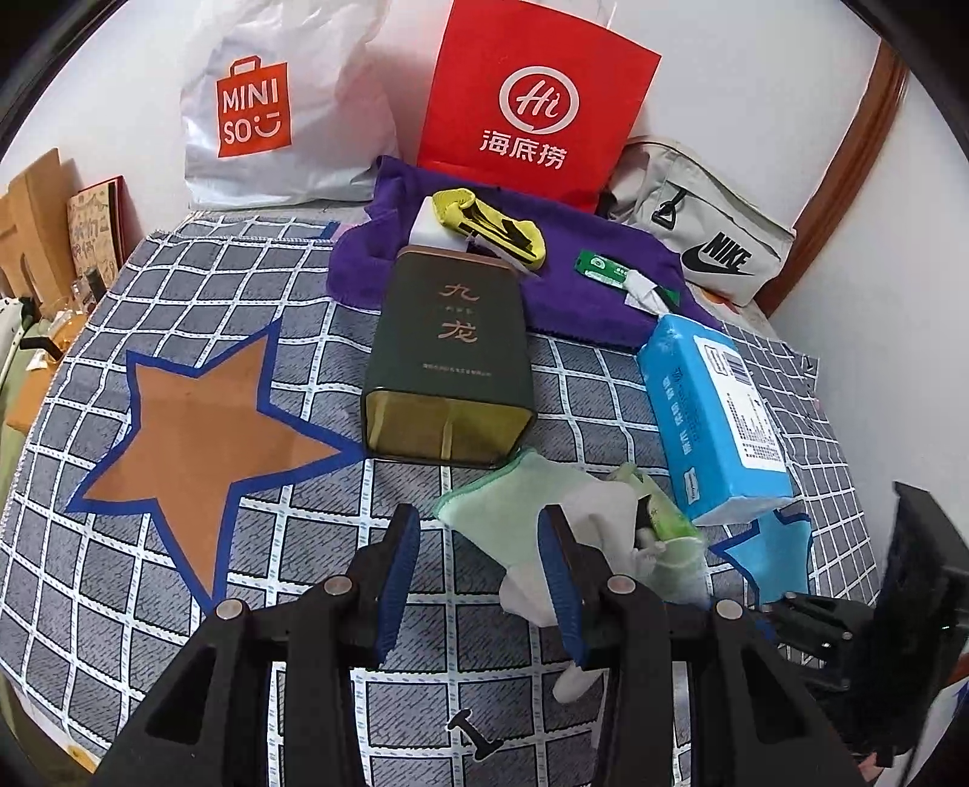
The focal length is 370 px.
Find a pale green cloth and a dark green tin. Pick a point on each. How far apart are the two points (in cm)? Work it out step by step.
Pale green cloth: pixel (515, 491), depth ≈ 18.8 cm
Dark green tin: pixel (449, 358), depth ≈ 16.6 cm
Difference across the image ≈ 7.2 cm
Depth difference = 18.8 - 16.6 = 2.2 cm
Total distance = √(difference across the image² + depth difference²) = √(7.2² + 2.2²) = 7.5 cm
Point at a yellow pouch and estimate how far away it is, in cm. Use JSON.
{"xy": [491, 230], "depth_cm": 27.8}
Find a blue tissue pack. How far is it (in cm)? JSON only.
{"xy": [709, 412], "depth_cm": 21.1}
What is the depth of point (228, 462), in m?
0.17
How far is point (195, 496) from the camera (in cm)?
15.4
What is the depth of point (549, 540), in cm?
10.6
